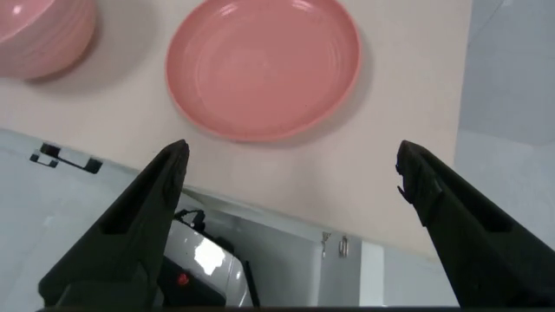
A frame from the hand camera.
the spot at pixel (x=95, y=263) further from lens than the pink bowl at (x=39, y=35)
No
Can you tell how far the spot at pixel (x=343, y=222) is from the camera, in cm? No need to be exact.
Roughly 20 cm
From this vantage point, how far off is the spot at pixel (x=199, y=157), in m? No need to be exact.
Roughly 0.23 m
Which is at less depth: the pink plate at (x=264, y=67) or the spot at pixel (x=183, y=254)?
The pink plate at (x=264, y=67)
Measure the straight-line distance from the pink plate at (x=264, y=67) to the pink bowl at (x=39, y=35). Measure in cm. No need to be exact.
Roughly 18 cm
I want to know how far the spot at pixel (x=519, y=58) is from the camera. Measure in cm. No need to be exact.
Roughly 68 cm
